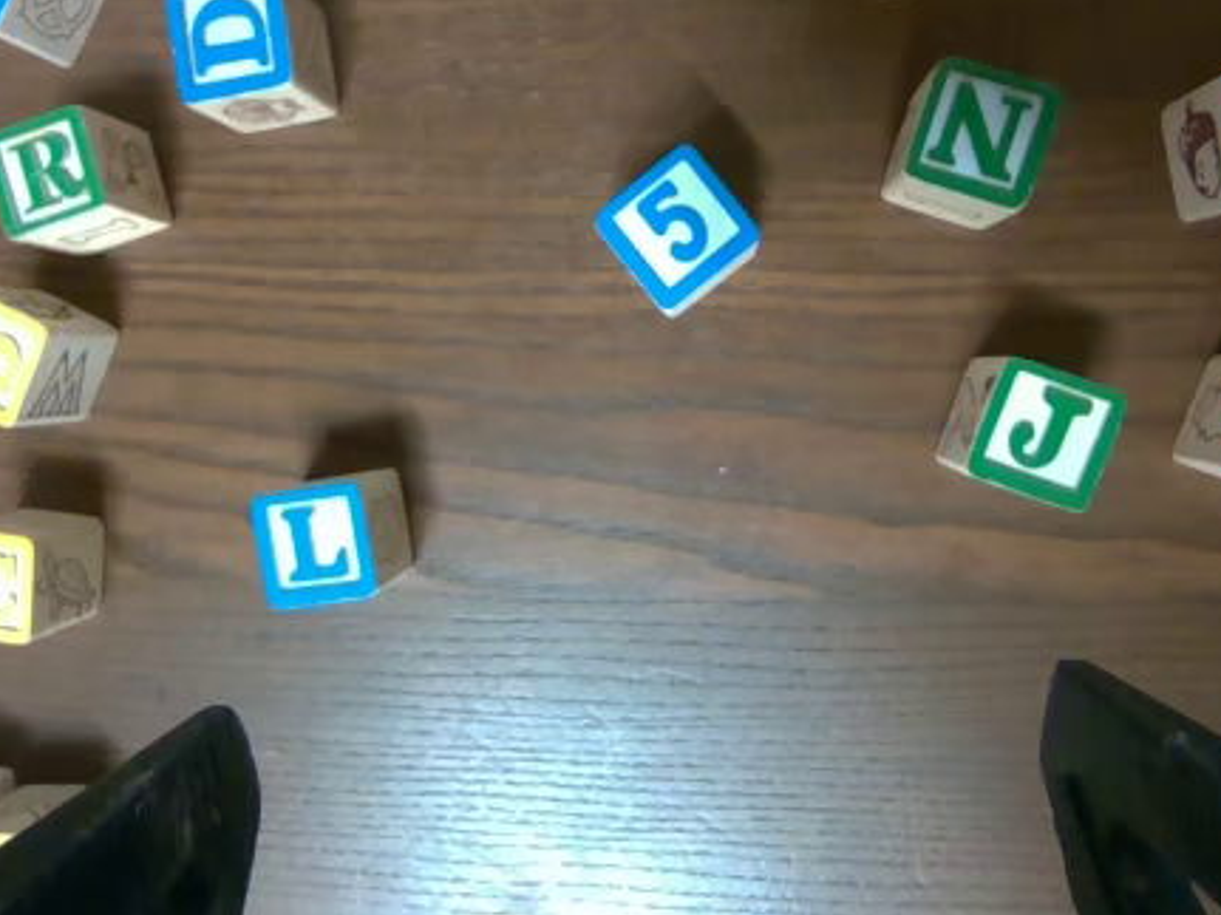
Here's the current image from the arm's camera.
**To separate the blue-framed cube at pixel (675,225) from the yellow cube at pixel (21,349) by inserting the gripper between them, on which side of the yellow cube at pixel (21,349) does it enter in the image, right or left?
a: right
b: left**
a

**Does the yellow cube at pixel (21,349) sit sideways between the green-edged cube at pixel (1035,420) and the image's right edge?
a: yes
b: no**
b

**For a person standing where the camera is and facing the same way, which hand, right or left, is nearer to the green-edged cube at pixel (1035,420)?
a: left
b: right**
b

